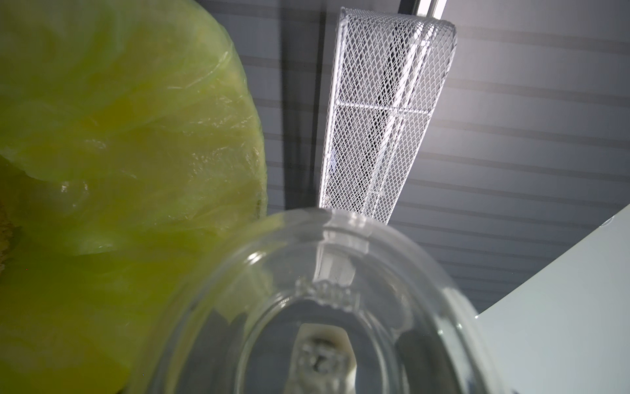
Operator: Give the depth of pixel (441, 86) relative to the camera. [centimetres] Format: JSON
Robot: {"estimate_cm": 21}
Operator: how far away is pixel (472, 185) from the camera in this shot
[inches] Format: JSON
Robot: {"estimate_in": 17}
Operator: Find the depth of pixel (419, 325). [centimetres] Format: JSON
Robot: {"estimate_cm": 18}
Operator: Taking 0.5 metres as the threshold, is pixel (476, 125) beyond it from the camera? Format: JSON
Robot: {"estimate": false}
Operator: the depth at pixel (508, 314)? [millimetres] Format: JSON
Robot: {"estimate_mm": 642}
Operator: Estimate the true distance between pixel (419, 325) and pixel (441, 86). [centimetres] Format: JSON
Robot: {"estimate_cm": 20}
